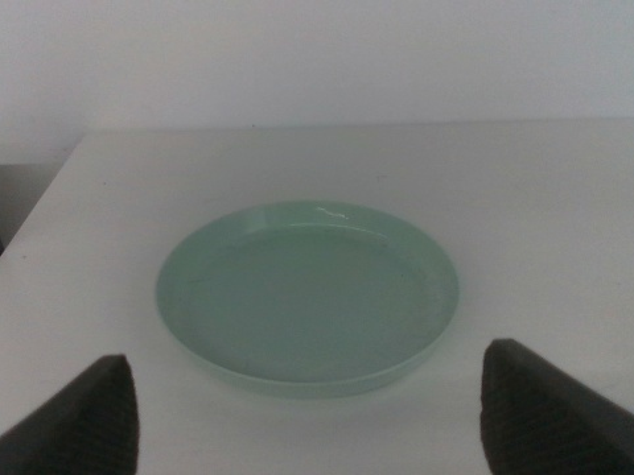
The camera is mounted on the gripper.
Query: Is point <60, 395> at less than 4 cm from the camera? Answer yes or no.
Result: no
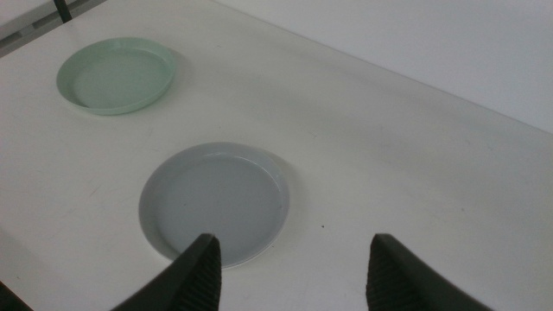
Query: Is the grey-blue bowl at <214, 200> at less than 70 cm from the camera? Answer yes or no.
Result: yes
